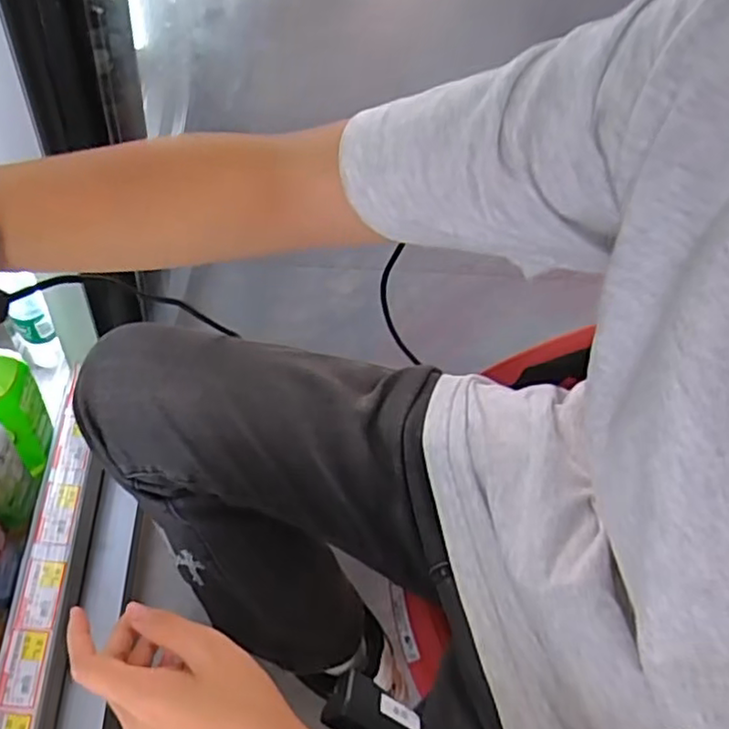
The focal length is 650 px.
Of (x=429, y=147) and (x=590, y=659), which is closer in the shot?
(x=429, y=147)

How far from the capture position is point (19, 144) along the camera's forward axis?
50.2cm

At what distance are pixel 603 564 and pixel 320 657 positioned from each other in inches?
14.70

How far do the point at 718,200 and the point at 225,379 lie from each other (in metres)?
0.361

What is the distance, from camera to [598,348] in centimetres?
31.5

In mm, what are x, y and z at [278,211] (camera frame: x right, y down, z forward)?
(-44, -75, 313)

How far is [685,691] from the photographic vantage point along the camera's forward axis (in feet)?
0.919

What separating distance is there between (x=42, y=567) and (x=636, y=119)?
662 mm

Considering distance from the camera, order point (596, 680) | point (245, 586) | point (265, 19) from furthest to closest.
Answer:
point (245, 586), point (265, 19), point (596, 680)

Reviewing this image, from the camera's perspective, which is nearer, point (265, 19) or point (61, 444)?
point (265, 19)

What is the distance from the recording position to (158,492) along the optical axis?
0.531 meters

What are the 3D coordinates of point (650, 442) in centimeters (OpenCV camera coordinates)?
(9.9, 2.8, 26.8)

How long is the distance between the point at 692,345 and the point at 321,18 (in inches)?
12.78

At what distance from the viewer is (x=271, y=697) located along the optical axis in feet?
1.106

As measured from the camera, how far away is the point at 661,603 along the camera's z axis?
0.928 ft

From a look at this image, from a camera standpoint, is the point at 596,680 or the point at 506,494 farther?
the point at 506,494

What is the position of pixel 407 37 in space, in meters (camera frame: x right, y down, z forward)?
(0.025, -0.229, 0.466)

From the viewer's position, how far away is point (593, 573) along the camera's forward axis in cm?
39.7

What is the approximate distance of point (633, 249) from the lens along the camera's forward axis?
0.263 meters

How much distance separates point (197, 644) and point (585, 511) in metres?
0.242

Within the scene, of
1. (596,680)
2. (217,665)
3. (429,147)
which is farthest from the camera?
(596,680)

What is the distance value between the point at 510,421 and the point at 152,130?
0.998m

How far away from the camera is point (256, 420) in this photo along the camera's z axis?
1.677ft
